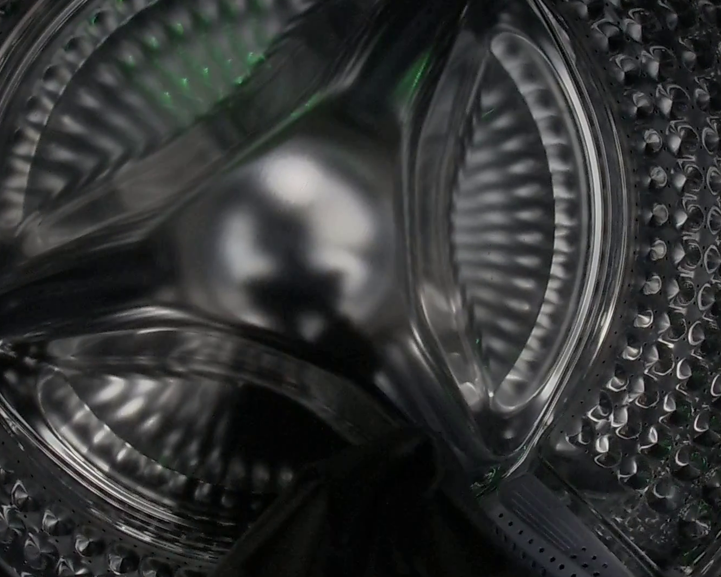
point (x=498, y=418) depth (from camera)	19.5 cm
depth order point (x=605, y=398) vs point (x=591, y=292) - farther	Point (x=591, y=292)
camera-to-point (x=573, y=439) distance	18.2 cm
direct distance point (x=591, y=292)–point (x=495, y=456)	16.8 cm
